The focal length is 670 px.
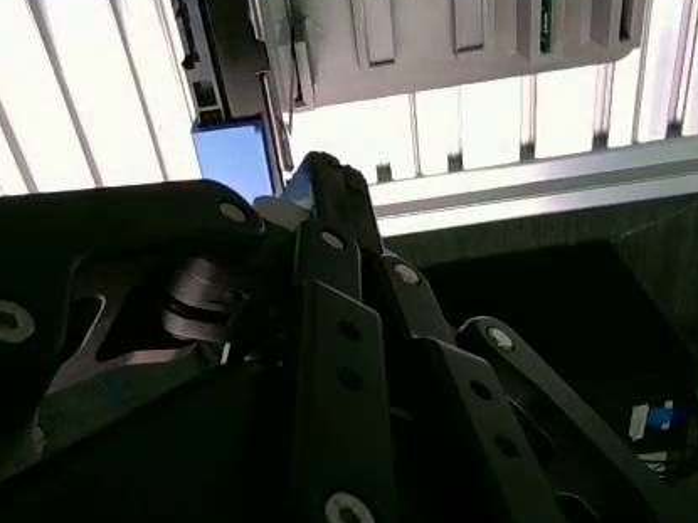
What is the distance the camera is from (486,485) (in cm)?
8.0

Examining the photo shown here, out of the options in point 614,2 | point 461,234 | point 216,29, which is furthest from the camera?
point 461,234

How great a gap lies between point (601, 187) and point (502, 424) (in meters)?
0.329

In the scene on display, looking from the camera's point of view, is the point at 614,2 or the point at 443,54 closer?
the point at 614,2

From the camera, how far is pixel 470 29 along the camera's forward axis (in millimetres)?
320

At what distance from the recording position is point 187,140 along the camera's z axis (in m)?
0.358

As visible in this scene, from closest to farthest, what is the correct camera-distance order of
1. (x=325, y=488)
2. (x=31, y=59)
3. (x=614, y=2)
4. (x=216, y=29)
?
(x=325, y=488)
(x=216, y=29)
(x=614, y=2)
(x=31, y=59)

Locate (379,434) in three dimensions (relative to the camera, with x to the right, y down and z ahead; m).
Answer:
(0.003, 0.020, 0.080)

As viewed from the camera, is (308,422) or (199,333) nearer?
(308,422)

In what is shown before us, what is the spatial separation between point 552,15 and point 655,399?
3.185 ft

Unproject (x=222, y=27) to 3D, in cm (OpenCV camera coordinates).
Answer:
(-3.4, -6.3, 17.6)

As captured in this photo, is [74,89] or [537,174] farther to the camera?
[537,174]

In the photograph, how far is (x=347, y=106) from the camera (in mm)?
353

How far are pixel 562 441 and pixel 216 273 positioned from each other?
6.2 cm

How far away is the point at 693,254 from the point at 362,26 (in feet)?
4.395

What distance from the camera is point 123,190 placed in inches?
4.00

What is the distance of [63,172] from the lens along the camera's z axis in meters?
0.362

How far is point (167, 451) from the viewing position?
0.071 meters

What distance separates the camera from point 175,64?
33.2 cm

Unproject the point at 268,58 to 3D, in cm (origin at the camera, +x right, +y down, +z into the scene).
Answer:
(-2.2, -5.7, 18.2)

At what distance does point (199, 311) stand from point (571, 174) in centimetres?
32.1

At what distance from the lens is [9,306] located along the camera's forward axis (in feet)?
0.237

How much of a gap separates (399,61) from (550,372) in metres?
0.243
